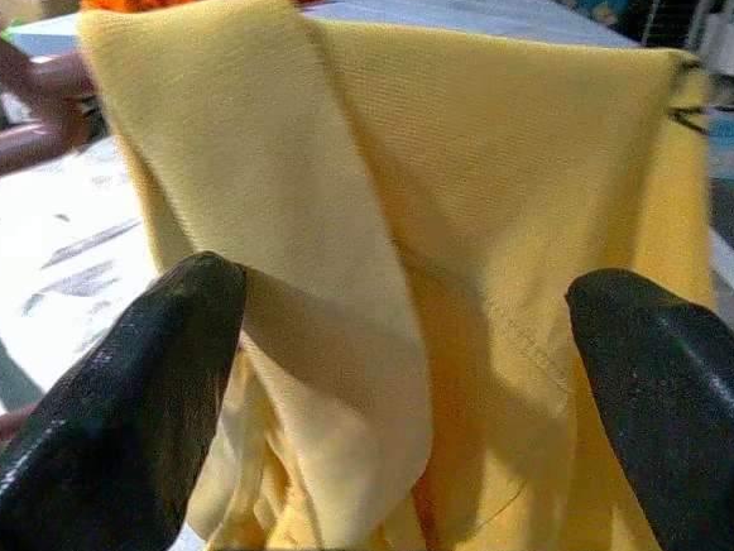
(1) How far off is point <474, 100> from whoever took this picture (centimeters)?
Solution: ~9.9 cm.
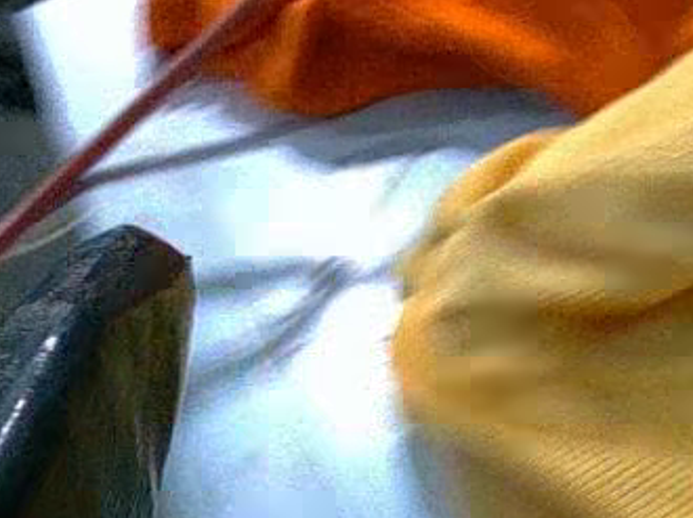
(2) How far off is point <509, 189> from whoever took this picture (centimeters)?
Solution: ~14.7 cm.
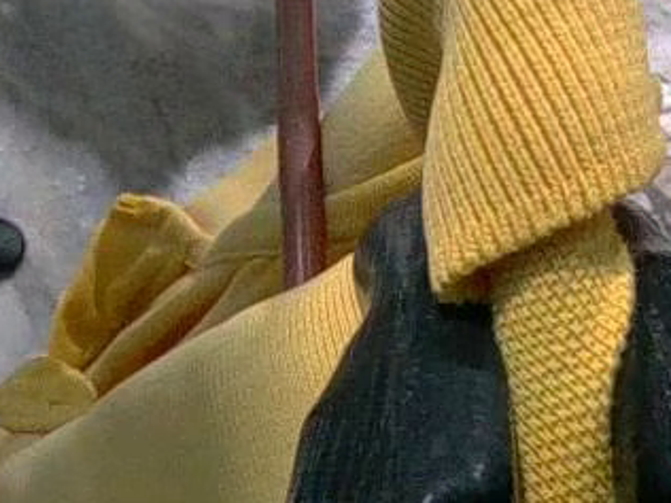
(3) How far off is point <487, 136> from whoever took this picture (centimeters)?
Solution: ~6.3 cm.
